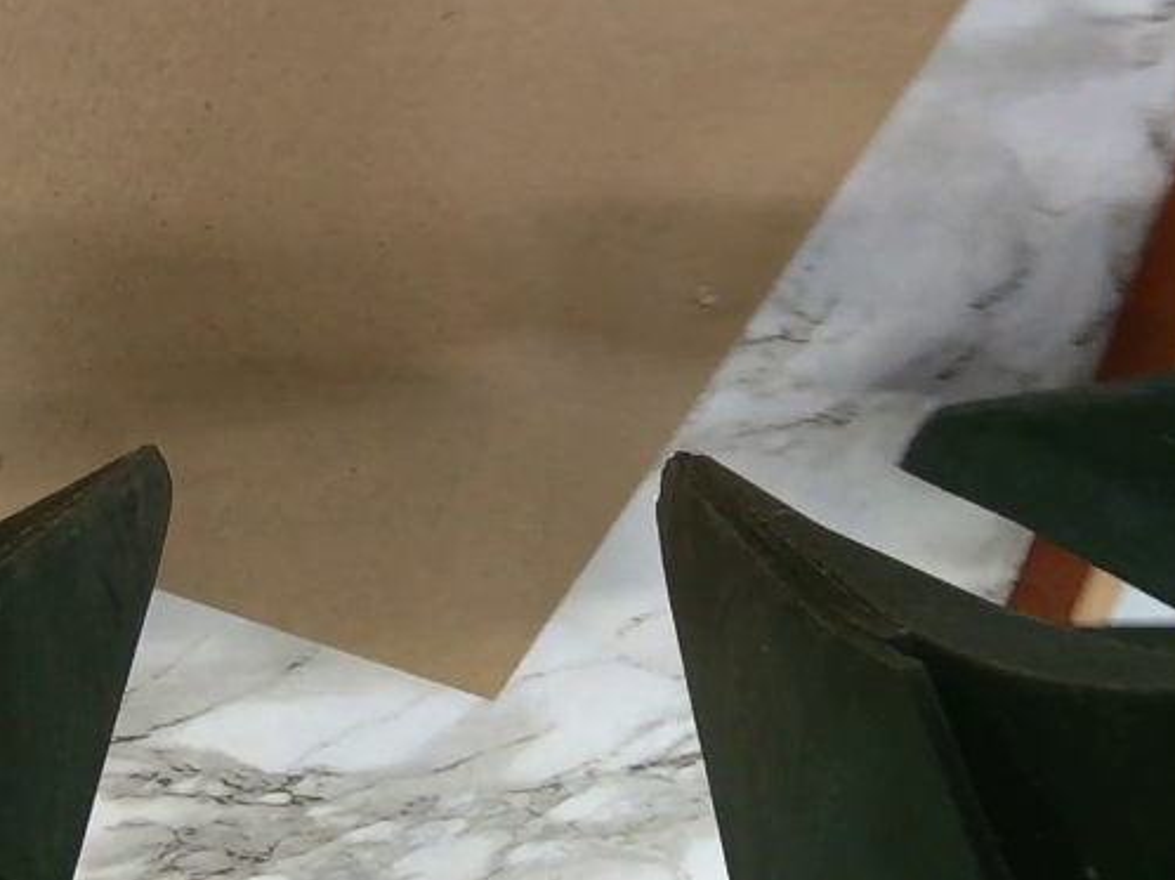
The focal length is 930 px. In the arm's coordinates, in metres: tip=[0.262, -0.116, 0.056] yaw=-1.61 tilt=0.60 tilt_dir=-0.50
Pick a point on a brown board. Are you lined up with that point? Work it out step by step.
Brown board: pixel (312, 140)
Where the gripper would land if it went straight down: (369, 394)
Error right in the picture ≈ -0.009 m
Error up in the picture ≈ 0.051 m
Picture right, in the arm's axes = (cos(yaw), sin(yaw)) = (cos(-1.61), sin(-1.61)) = (-0.039, -0.999)
Picture up, in the arm's axes = (-sin(yaw), cos(yaw)) = (0.999, -0.039)
Move = error right * picture right + error up * picture up = -0.009 * (-0.039, -0.999) + 0.051 * (0.999, -0.039) = (0.051, 0.007) m
Target = tip + move = (0.262, -0.116) + (0.051, 0.007) = (0.313, -0.109) m
Distance to move = sqrt(0.051^2 + 0.007^2) = 0.051 m
Lined up (within 0.02 m)? 0.051 >= 0.02, so no
